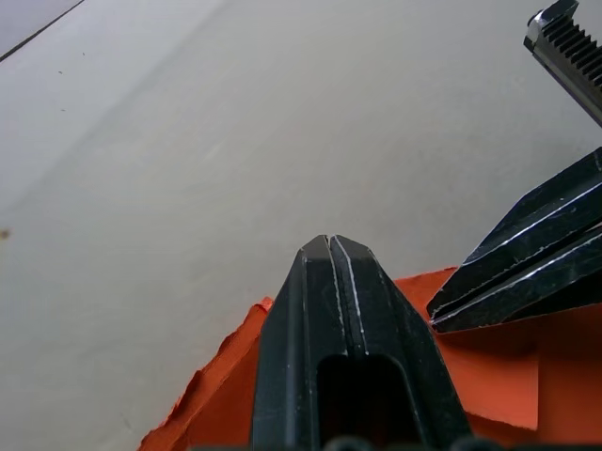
### Depth reading at the point at (167, 88)?
It's roughly 16.2 centimeters from the lens.

### Distance of the point at (167, 88) relative to the point at (98, 132)?
About 3.6 centimeters.

### What's the camera depth reading for the point at (164, 145)?
14.6 centimeters from the camera.

